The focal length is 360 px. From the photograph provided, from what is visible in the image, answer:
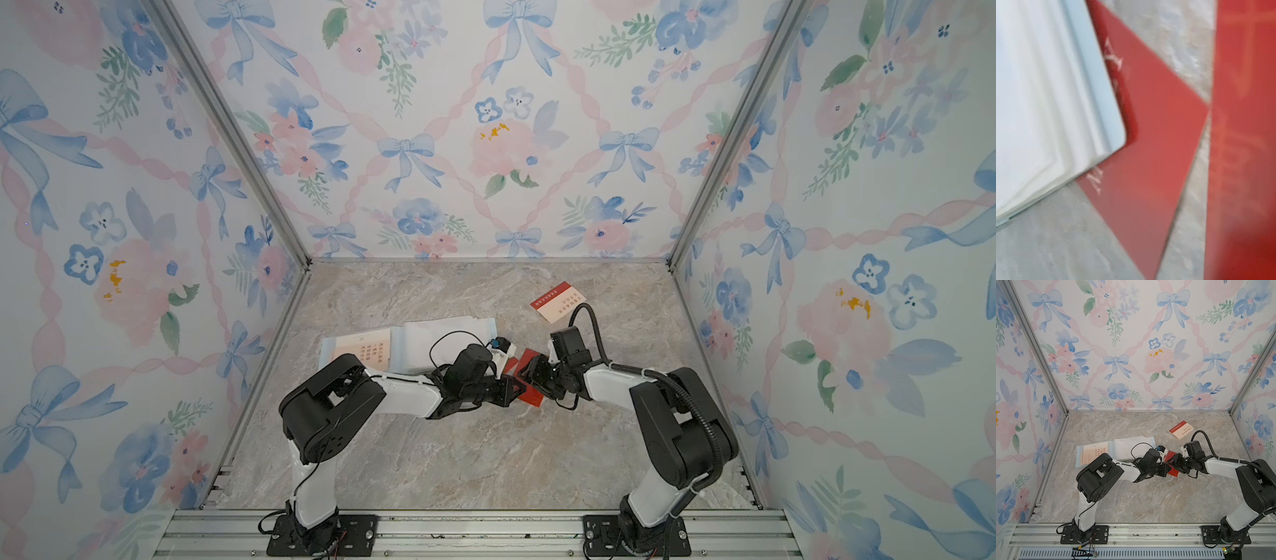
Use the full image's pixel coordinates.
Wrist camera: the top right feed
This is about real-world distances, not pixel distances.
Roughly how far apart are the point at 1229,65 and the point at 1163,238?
7.8 cm

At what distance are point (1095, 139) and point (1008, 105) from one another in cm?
8.4

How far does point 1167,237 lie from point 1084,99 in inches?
2.66

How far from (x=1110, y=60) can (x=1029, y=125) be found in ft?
0.247

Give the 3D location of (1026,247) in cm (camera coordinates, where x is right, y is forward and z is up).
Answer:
(-7.7, 32.0, -7.8)

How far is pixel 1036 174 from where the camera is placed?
22.2cm

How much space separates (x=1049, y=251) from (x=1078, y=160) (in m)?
0.113

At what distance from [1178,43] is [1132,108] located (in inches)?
1.49

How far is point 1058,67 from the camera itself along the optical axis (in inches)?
7.34

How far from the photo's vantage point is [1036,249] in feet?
0.980

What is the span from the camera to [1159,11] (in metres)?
0.129

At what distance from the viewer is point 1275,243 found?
10.3 centimetres

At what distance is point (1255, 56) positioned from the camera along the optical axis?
9.6cm

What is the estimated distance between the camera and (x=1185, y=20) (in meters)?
0.118

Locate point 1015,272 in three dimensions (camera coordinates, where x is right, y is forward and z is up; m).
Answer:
(-0.095, 0.365, -0.108)

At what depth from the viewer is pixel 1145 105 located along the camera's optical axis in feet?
0.477

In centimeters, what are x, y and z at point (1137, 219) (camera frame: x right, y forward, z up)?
(0.2, 16.8, -3.3)

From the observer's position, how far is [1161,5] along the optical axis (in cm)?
12.7
